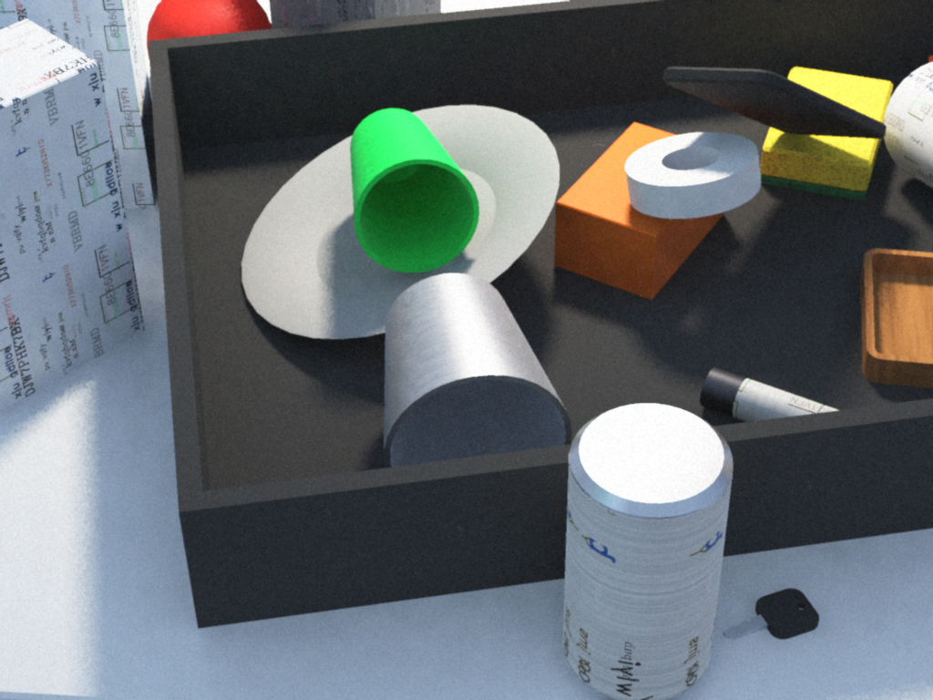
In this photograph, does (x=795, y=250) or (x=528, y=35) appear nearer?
(x=795, y=250)

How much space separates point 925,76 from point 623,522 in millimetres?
446

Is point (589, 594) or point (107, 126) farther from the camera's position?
point (107, 126)

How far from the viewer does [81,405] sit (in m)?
0.922

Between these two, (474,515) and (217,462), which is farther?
(217,462)

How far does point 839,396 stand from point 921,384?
0.044m

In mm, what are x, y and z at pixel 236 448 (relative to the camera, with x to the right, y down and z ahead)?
(-116, 50, 890)

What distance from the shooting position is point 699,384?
0.924m

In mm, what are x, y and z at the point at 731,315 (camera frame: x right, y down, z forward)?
(144, -19, 966)

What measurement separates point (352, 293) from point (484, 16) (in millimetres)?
215

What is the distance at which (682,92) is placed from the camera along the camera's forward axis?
113.3cm

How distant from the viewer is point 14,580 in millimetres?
828

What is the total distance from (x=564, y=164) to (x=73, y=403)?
0.338 m

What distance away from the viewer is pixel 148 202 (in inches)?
41.39

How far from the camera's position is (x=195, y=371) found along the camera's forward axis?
2.819 ft

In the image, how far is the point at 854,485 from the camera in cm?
81.8

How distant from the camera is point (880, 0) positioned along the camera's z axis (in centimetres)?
111.4

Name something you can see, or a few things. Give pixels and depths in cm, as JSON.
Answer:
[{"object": "sponge", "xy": [827, 154], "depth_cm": 103.8}, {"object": "box", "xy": [618, 229], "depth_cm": 96.0}]
